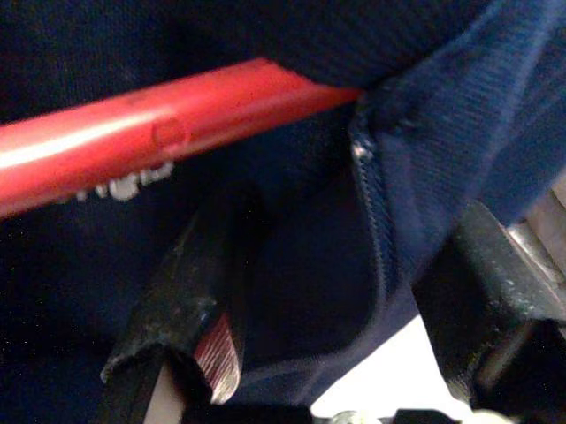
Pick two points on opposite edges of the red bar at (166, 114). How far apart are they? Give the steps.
True size: about 1.3 cm
Edges: (157, 85), (180, 157)
Size in pixels = sqrt((180 - 157)^2 + (157 - 85)^2) = 76 px
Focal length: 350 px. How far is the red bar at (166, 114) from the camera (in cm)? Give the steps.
Distance = focal length * true size / size in pixels = 350 * 1.3 / 76 = 6.0 cm
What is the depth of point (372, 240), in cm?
6.1
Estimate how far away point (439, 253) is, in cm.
6.6
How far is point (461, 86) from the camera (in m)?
0.05
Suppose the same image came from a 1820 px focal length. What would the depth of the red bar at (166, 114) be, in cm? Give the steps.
Distance = focal length * true size / size in pixels = 1820 * 1.3 / 76 = 31.1 cm
